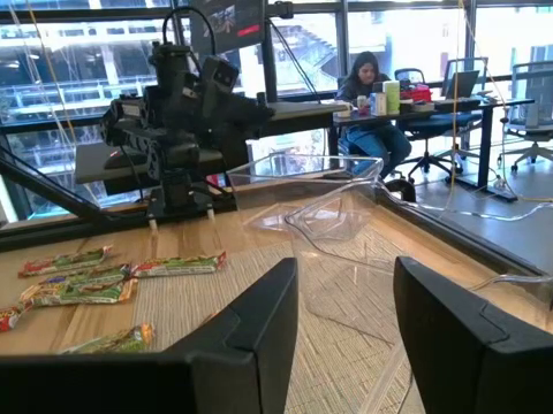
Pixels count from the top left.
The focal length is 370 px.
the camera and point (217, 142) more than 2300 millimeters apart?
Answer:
No.
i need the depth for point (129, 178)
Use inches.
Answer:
Roughly 37.9 inches.
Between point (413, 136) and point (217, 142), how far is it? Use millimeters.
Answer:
Roughly 2966 millimeters.
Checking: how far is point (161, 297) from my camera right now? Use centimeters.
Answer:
Roughly 48.1 centimeters.
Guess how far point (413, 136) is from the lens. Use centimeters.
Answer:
Roughly 356.5 centimeters.
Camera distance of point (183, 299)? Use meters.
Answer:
Roughly 0.469 meters.
